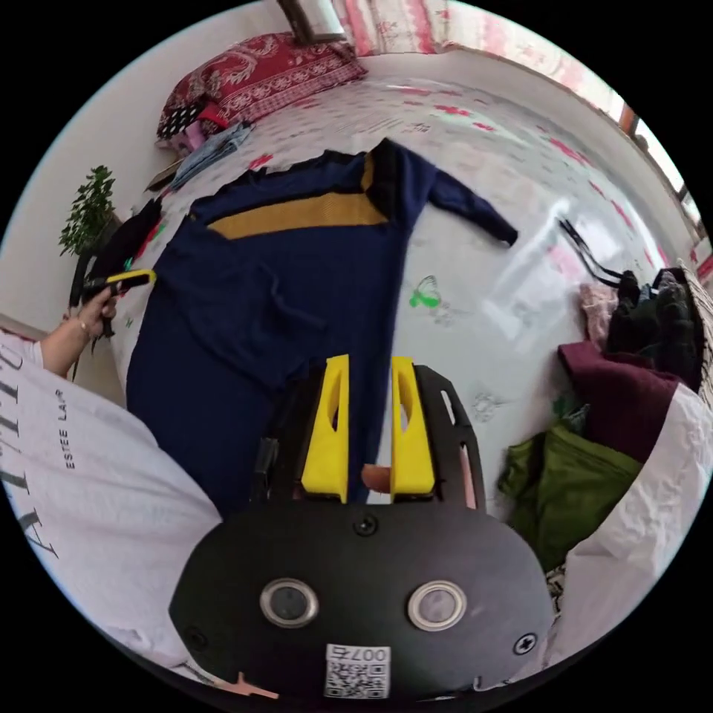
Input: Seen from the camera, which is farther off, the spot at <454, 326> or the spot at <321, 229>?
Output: The spot at <321, 229>
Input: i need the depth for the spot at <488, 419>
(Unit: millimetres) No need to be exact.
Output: 218 mm
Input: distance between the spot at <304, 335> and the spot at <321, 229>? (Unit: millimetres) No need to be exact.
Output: 183 mm
